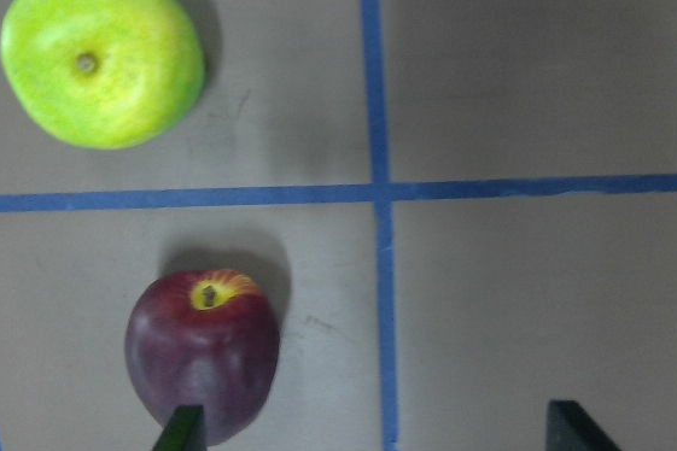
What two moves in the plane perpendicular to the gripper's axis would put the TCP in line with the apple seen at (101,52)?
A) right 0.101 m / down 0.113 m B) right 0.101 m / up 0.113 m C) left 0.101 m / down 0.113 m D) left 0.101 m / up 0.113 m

D

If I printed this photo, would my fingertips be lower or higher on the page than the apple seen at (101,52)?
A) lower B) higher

A

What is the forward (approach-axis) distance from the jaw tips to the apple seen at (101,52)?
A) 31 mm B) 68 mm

B

